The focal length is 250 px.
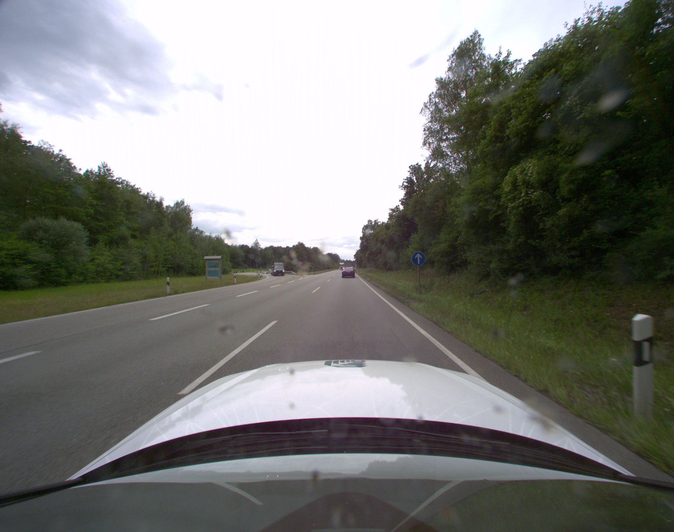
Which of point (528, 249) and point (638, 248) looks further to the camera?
point (528, 249)

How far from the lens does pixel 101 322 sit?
7182mm

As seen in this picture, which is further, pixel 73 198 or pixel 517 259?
pixel 73 198

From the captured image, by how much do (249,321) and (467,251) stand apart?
13.1 meters

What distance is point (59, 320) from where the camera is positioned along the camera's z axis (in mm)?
7754

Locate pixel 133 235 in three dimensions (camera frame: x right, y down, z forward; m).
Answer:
(-34.68, -4.79, 41.96)

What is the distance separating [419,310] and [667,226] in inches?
228

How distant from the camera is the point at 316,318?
7.30 metres

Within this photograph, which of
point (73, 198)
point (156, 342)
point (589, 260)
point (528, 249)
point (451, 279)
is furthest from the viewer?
point (73, 198)

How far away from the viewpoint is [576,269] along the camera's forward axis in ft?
26.6

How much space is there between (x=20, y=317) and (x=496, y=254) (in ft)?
58.1

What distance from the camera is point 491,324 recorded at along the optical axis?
5684 mm

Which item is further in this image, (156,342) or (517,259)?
(517,259)

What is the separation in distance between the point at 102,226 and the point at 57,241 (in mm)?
13495

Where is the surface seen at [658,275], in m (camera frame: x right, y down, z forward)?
(6.69, 0.23, 5.33)

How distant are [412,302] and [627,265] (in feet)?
19.3

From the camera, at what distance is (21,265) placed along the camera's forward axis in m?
19.0

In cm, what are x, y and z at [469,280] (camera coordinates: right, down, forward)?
(674, 84, 1333)

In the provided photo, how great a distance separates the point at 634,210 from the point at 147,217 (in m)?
59.8

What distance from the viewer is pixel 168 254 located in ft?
148

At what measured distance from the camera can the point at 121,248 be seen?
3186 centimetres

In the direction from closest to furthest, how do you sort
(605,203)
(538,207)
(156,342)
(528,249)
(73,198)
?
(156,342), (605,203), (538,207), (528,249), (73,198)

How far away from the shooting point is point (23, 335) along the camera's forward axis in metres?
5.91
